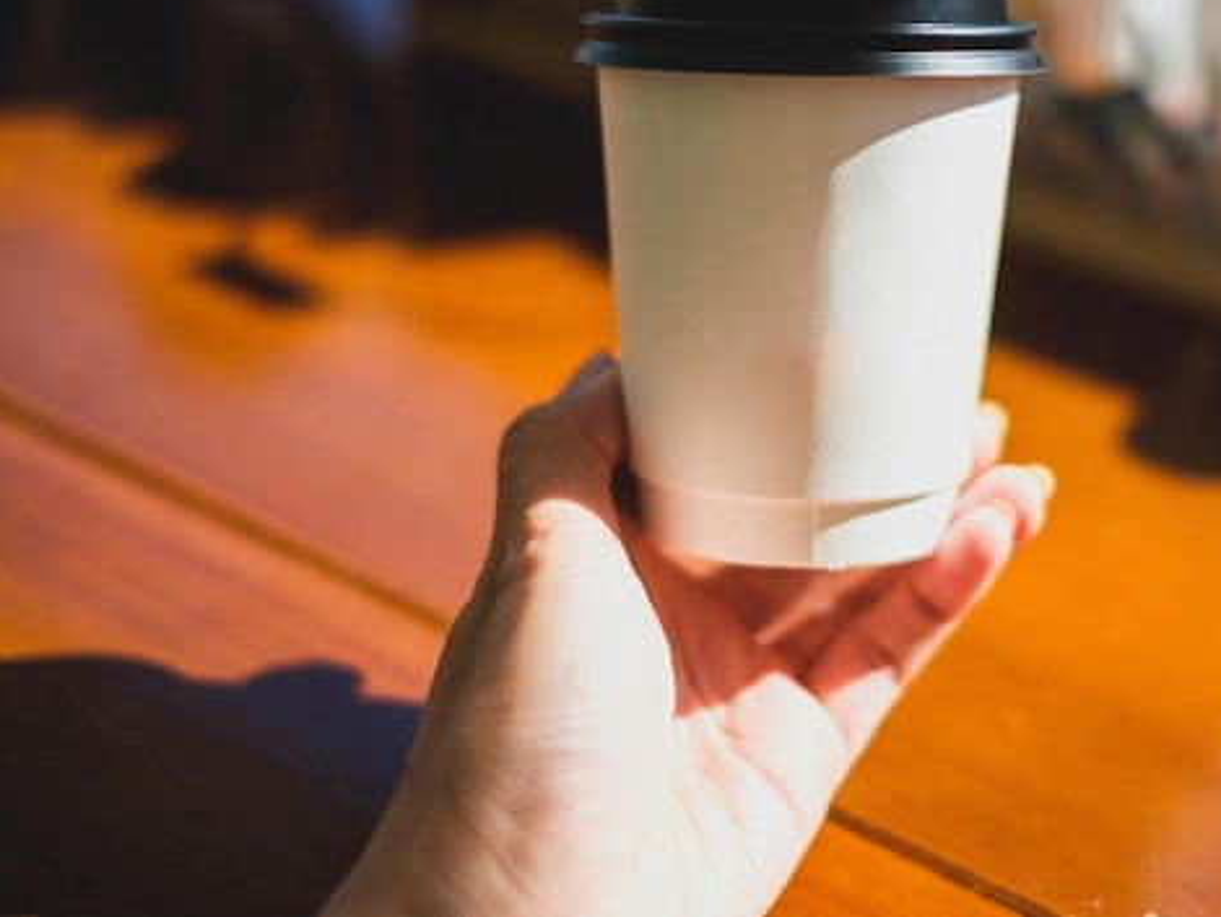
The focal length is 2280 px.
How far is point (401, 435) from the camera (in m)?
0.606
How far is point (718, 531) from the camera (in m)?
0.453
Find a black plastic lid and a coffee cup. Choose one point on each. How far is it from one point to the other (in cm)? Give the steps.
Black plastic lid: pixel (809, 16), depth ≈ 40.9 cm
Coffee cup: pixel (806, 240), depth ≈ 42.6 cm
Difference in the image plane ≈ 3.9 cm
Depth difference = 42.6 - 40.9 = 1.7 cm
Distance = √(difference in the image plane² + depth difference²) = √(3.9² + 1.7²) = 4.3 cm
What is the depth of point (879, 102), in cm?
41.7
